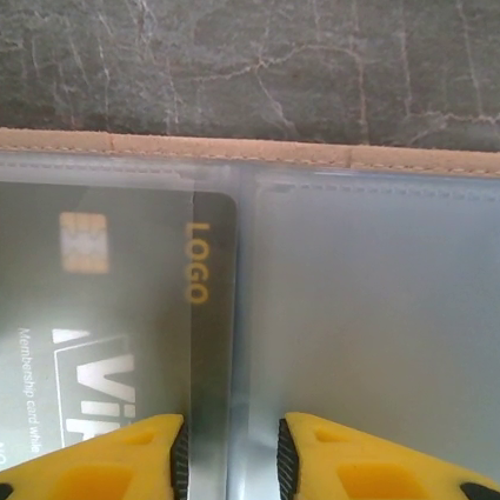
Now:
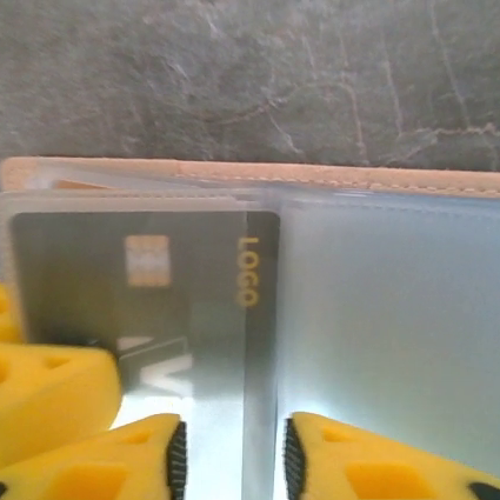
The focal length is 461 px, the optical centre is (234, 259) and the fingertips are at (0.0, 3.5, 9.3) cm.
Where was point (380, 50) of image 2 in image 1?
[397, 17]
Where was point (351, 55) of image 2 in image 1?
[363, 19]
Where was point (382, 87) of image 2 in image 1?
[394, 60]
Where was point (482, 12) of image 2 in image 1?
out of view
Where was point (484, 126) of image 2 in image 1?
[496, 115]
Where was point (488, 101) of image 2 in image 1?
out of view
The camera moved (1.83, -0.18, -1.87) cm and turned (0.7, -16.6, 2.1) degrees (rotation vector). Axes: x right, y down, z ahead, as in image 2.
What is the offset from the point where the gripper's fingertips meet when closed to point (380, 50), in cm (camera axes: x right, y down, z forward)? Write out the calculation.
Same point in image 1: (397, 17)
Lens distortion: small
Corrected for the turn = (397, 17) rotated by (-0.7, 16.6, -2.1) degrees = (557, -24)
Disparity in x = 557 - 380 = 177 px
Pixels from centre = 557 - 234 = 323 px
Depth = (focal length · move right - pixels from centre · move ahead) / disparity = (461 · 1.83 - 323 · (-1.87)) / 177 = (843.63 - (-604.01)) / 177 = 1447.64 / 177 = 8.2 cm
Right of the camera = (x - centre x) · depth / focal length = (380 - 234) · 8.2 / 461 = 2.6 cm
Down from the camera = (y - centre y) · depth / focal length = (50 - 259) · 8.2 / 461 = -3.7 cm
Offset = (right, down, depth) - fingertips = (2.6, -3.7, 8.2) - (0.0, 3.5, 9.3) = (2.6, -7.2, -1.1) cm
Would closing now pinch that exact spot? no
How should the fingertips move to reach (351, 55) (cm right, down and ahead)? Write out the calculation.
Same point in image 1: (363, 19)
Lens distortion: small
Corrected for the turn = (363, 19) rotated by (-0.7, 16.6, -2.1) degrees = (512, -13)
Disparity in x = 512 - 351 = 161 px
Pixels from centre = 512 - 234 = 278 px
Depth = (focal length · move right - pixels from centre · move ahead) / disparity = (461 · 1.83 - 278 · (-1.87)) / 161 = (843.63 - (-519.86)) / 161 = 1363.49 / 161 = 8.5 cm
Right of the camera = (x - centre x) · depth / focal length = (351 - 234) · 8.5 / 461 = 2.2 cm
Down from the camera = (y - centre y) · depth / focal length = (55 - 259) · 8.5 / 461 = -3.8 cm
Offset = (right, down, depth) - fingertips = (2.2, -3.8, 8.5) - (0.0, 3.5, 9.3) = (2.2, -7.3, -0.8) cm
Would closing now pinch that exact spot? no
